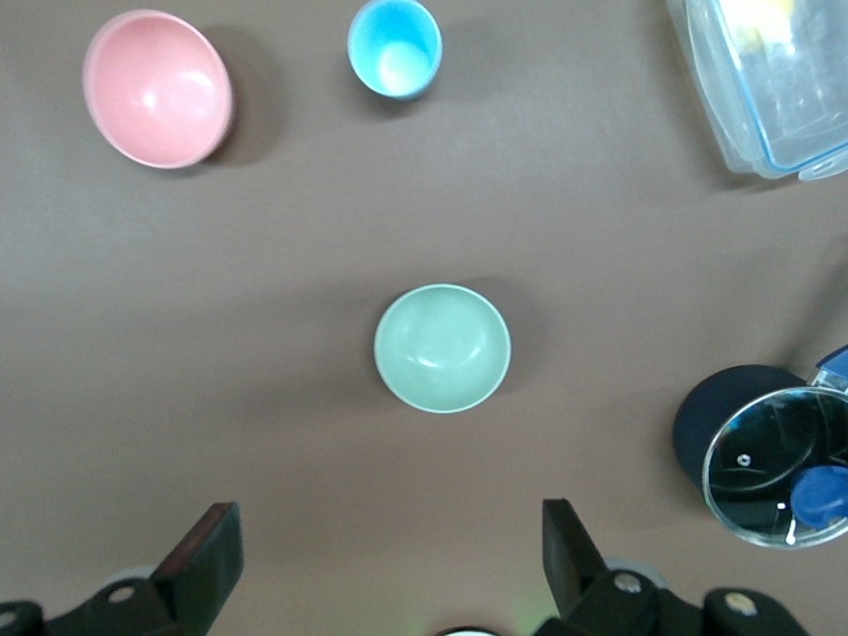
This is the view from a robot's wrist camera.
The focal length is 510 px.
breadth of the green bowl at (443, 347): 141 millimeters
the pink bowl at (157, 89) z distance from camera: 504 millimeters
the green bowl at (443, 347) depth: 562 millimeters
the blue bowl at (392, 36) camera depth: 478 millimeters
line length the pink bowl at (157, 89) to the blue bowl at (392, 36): 240 millimeters
